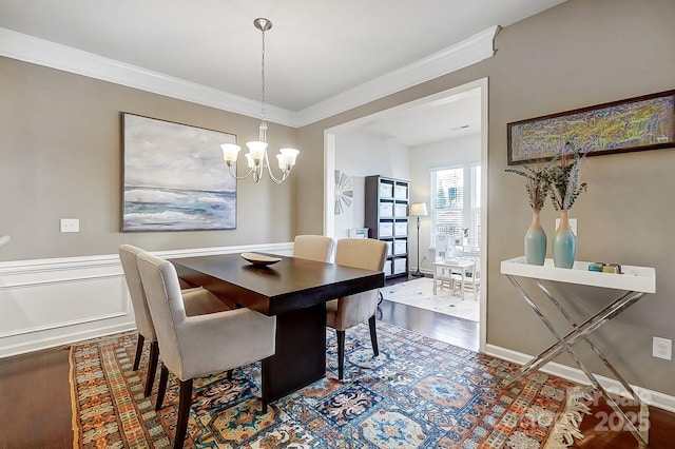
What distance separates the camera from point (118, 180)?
318 centimetres

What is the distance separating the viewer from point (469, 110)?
177 inches

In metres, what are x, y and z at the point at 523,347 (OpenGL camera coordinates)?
(1.49, -0.99, -2.46)

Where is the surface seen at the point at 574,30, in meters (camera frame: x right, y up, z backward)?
(1.70, 1.40, -2.20)

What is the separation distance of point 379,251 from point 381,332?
1124 mm

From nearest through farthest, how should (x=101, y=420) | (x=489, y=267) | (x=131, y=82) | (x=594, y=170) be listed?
(x=101, y=420), (x=594, y=170), (x=489, y=267), (x=131, y=82)

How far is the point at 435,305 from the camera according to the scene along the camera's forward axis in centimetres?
421

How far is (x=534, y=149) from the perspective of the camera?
2371 millimetres

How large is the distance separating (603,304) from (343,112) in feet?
10.7

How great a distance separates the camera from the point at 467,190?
602cm

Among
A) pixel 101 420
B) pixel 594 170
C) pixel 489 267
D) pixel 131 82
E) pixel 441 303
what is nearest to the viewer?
pixel 101 420

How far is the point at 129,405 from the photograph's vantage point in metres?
1.91

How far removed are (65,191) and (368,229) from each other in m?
4.27

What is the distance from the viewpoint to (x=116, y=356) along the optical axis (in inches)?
103

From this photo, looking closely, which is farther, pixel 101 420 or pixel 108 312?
pixel 108 312

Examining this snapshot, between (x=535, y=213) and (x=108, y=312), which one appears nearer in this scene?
(x=535, y=213)

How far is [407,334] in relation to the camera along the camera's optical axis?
3123mm

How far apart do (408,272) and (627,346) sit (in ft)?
14.8

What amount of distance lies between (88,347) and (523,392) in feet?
11.8

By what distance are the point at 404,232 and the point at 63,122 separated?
5.42 m

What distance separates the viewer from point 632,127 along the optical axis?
198 centimetres

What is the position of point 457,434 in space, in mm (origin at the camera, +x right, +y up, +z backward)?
(651, -1144, -1668)

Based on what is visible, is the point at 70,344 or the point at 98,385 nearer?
the point at 98,385
